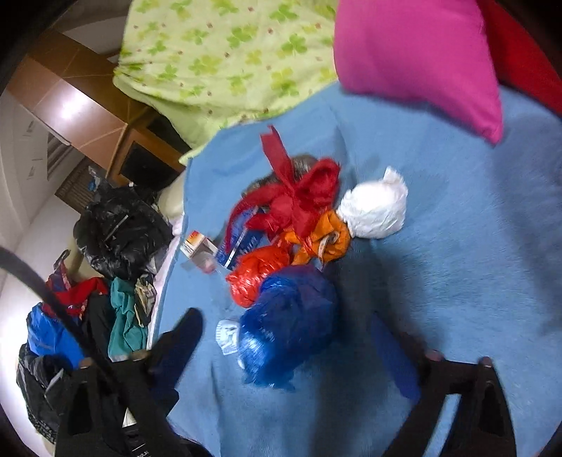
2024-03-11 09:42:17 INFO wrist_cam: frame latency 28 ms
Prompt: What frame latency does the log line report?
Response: The log line reports a frame latency of 28 ms.

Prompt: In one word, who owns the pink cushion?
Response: Unknown

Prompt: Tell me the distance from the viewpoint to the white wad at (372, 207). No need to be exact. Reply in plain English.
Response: I'd estimate 141 mm.

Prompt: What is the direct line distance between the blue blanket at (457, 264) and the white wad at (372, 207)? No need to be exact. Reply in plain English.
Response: It comes to 80 mm.

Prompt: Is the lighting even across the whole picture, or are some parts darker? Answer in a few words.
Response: Uneven, with some darker parts.

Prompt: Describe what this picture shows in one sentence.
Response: A gripper reaches over a blue-covered surface holding a pile of crumpled and knotted items in blue, red, orange and white, with cushions and a green patterned cloth at the far side.

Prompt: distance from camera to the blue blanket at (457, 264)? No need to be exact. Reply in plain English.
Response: It's roughly 123 mm from the lens.

